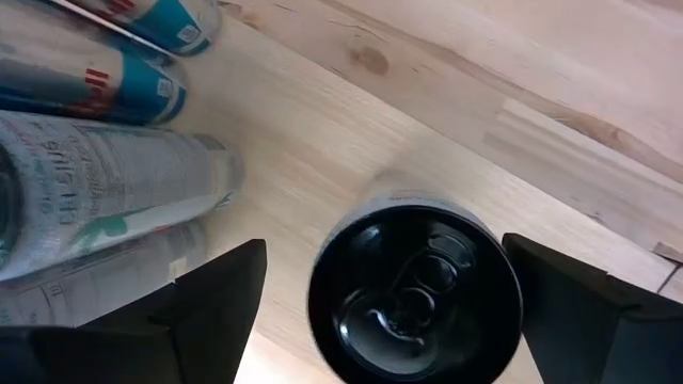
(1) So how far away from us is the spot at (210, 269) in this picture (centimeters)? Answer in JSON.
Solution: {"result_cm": 8.2}
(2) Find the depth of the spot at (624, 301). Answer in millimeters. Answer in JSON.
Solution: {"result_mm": 64}
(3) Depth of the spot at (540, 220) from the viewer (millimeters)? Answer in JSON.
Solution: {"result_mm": 228}
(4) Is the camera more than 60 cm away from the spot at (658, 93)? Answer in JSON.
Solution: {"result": false}
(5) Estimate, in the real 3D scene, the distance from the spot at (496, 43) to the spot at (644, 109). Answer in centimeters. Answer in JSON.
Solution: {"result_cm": 11.8}
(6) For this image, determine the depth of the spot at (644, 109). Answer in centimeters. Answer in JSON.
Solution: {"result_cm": 25.3}
